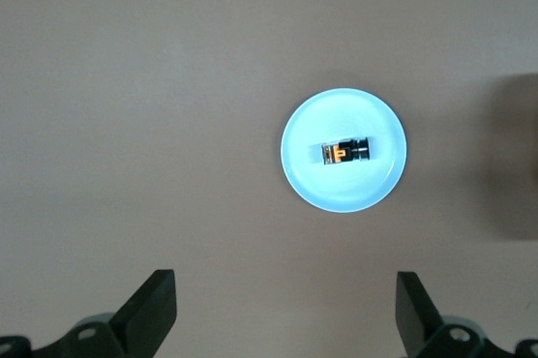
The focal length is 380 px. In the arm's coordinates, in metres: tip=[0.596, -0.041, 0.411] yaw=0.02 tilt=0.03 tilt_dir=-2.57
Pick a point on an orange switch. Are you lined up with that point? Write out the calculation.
Orange switch: pixel (345, 150)
Spot straight below the gripper: (310, 162)
Offset right in the image ≈ 0.051 m
Offset up in the image ≈ 0.023 m
Image right, in the arm's axes = (cos(yaw), sin(yaw)) = (cos(0.02), sin(0.02)) = (1.000, 0.020)
Image up, in the arm's axes = (-sin(yaw), cos(yaw)) = (-0.020, 1.000)
Move = offset right × image right + offset up × image up = 0.051 × (1.000, 0.020) + 0.023 × (-0.020, 1.000) = (0.051, 0.024) m
Goal = tip + move = (0.596, -0.041) + (0.051, 0.024) = (0.647, -0.017) m
Distance to move = √(0.051² + 0.024²) = 0.056 m
Lined up (within 0.02 m)? 0.056 ≥ 0.02, so no
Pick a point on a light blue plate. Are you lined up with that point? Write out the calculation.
Light blue plate: pixel (316, 180)
Spot straight below the gripper: (310, 162)
Offset right in the image ≈ 0.008 m
Offset up in the image ≈ -0.027 m
Image right, in the arm's axes = (cos(yaw), sin(yaw)) = (cos(0.02), sin(0.02)) = (1.000, 0.020)
Image up, in the arm's axes = (-sin(yaw), cos(yaw)) = (-0.020, 1.000)
Move = offset right × image right + offset up × image up = 0.008 × (1.000, 0.020) + (-0.027) × (-0.020, 1.000) = (0.009, -0.027) m
Goal = tip + move = (0.596, -0.041) + (0.009, -0.027) = (0.605, -0.068) m
Distance to move = √(0.009² + (-0.027)²) = 0.028 m
Lined up (within 0.02 m)? 0.028 ≥ 0.02, so no
